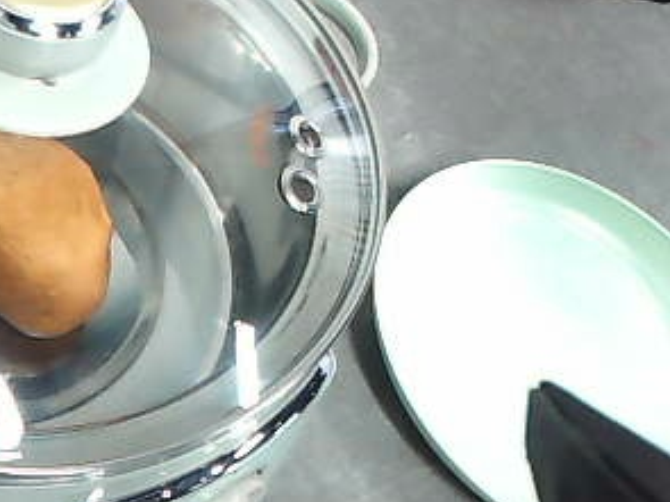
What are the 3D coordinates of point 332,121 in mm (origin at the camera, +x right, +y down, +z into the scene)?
(-1, -46, 367)

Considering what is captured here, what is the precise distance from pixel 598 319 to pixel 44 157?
322 millimetres

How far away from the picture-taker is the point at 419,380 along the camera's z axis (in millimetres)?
485

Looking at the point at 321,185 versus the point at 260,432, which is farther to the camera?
the point at 321,185

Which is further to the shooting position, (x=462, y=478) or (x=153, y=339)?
(x=462, y=478)

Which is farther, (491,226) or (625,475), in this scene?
(491,226)

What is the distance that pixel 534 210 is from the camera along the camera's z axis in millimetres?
570

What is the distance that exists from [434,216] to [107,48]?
279 millimetres

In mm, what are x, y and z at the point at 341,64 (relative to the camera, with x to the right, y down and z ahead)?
(3, -69, 381)

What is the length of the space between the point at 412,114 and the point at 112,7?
0.327 meters

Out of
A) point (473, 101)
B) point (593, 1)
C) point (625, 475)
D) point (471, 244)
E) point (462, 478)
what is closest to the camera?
point (625, 475)

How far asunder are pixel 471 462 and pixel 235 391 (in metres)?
0.199

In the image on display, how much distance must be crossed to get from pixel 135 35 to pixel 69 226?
0.072 m

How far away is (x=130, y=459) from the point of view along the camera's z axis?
0.271 metres

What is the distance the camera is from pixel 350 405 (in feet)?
1.538

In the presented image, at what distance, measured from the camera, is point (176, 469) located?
0.917ft

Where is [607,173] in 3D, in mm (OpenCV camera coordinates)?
(157, -46, 617)

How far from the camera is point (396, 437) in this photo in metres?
0.469

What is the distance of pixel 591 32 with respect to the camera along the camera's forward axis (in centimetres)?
68.6

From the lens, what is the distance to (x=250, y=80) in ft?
1.287

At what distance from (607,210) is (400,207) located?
126 millimetres

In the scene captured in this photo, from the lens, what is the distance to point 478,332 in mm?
516

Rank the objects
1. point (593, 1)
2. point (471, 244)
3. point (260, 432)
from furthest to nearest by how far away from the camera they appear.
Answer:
point (593, 1) → point (471, 244) → point (260, 432)
